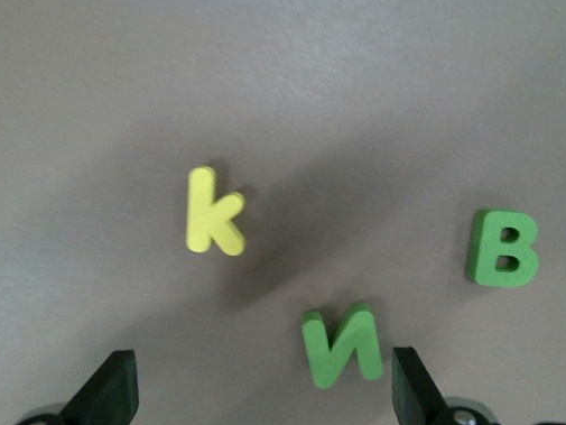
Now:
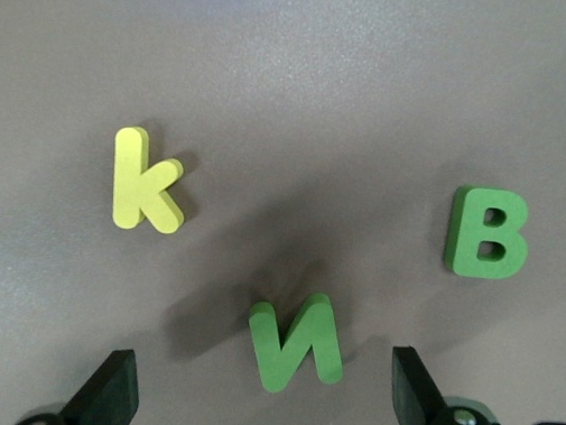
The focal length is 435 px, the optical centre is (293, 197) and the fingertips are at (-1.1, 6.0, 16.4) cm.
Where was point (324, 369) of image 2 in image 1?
[366, 368]
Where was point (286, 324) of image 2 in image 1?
[333, 330]
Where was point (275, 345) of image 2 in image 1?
[325, 347]
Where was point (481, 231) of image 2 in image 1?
[498, 247]
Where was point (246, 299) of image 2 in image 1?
[298, 309]
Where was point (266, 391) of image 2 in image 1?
[317, 388]
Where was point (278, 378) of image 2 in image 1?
[327, 376]
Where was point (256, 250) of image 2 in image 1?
[306, 267]
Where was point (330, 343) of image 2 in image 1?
[371, 345]
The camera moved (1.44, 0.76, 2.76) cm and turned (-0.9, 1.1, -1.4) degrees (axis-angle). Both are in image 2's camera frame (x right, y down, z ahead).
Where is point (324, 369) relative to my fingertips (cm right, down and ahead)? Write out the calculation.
In image 1: (366, 368)
Lens distortion: small
With the camera's turn undone = (366, 368) rotated by (0.9, -1.1, 1.4) degrees = (353, 361)
Disparity in x = 353 − 324 = 29 px
Pixels from centre = 353 − 293 = 60 px
Depth = (focal length × move right − pixels from centre × move ahead) / disparity = (435 × 1.44 − 60 × 2.76) / 29 = (626.4 − 165.6) / 29 = 460.8 / 29 = 15.9 cm
Right of the camera = (x − centre x) × depth / focal length = (324 − 293) × 15.9 / 435 = 1.1 cm
Down from the camera = (y − centre y) × depth / focal length = (369 − 197) × 15.9 / 435 = 6.3 cm
From the fingertips = (right, down, depth) − fingertips = (1.1, 6.3, 15.9) − (-1.1, 6.0, 16.4) = (2.2, 0.3, -0.5) cm
Would the fingertips close on that exact spot? maybe
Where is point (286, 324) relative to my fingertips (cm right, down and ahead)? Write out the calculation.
In image 1: (333, 330)
Lens distortion: small
With the camera's turn undone = (333, 330) rotated by (0.9, -1.1, 1.4) degrees = (321, 323)
Disparity in x = 321 − 286 = 35 px
Pixels from centre = 321 − 293 = 28 px
Depth = (focal length × move right − pixels from centre × move ahead) / disparity = (435 × 1.44 − 28 × 2.76) / 35 = (626.4 − 77.28) / 35 = 549.12 / 35 = 15.7 cm
Right of the camera = (x − centre x) × depth / focal length = (286 − 293) × 15.7 / 435 = -0.3 cm
Down from the camera = (y − centre y) × depth / focal length = (324 − 197) × 15.7 / 435 = 4.6 cm
From the fingertips = (right, down, depth) − fingertips = (-0.3, 4.6, 15.7) − (-1.1, 6.0, 16.4) = (0.8, -1.4, -0.7) cm
Would the fingertips close on that exact spot? maybe
